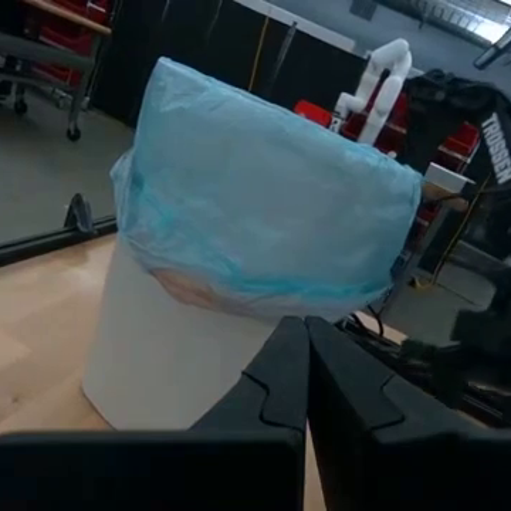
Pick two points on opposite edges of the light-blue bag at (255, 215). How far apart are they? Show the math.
Real size: about 12.9 cm
Edges: (215, 308), (298, 116)
Size in pixels = sqrt((298 - 215)^2 + (308 - 116)^2) = 209 px
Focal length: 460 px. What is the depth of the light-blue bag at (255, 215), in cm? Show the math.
Depth = focal length * real size / size in pixels = 460 * 12.9 / 209 = 28.4 cm
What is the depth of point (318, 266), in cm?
29.4
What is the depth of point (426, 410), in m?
0.06
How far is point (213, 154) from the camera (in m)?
0.27
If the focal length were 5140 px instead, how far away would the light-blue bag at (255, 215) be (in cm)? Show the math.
Depth = focal length * real size / size in pixels = 5140 * 12.9 / 209 = 317.3 cm
